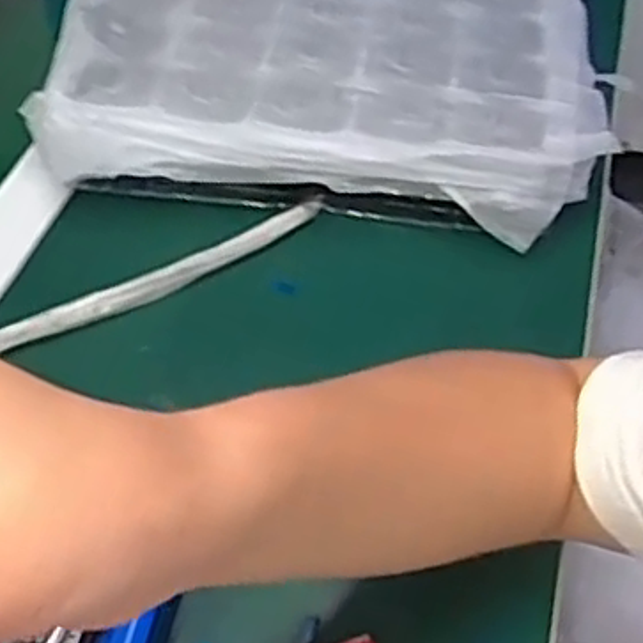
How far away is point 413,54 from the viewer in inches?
22.30

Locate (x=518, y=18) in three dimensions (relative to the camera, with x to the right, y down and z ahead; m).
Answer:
(0.114, -0.175, 0.596)

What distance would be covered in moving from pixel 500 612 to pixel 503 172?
22.1 cm

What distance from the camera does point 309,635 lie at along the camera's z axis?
39.7 centimetres

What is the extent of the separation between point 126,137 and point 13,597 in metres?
0.37

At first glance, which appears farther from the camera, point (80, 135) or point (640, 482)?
point (80, 135)

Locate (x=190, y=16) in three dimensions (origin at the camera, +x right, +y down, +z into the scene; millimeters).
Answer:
(-75, -174, 589)

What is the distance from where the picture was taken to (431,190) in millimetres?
533

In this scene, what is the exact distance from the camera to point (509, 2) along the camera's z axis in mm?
604

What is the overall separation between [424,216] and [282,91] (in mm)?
101

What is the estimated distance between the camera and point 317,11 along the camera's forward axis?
0.60m

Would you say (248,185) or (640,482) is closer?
(640,482)

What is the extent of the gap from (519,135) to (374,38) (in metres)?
0.11

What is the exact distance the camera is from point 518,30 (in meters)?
0.59

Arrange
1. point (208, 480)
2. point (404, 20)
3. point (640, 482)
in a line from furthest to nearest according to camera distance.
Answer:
point (404, 20) → point (640, 482) → point (208, 480)

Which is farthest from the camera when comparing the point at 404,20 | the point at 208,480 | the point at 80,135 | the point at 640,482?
the point at 404,20

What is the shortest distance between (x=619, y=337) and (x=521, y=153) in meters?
0.26

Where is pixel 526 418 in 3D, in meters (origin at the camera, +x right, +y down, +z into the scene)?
(0.071, 0.033, 0.362)

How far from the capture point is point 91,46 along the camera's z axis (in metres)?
0.56

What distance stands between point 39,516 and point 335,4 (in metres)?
0.47

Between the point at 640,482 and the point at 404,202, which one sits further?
the point at 404,202

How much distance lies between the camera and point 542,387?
37.9 cm

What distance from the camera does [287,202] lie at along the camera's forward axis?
21.89 inches
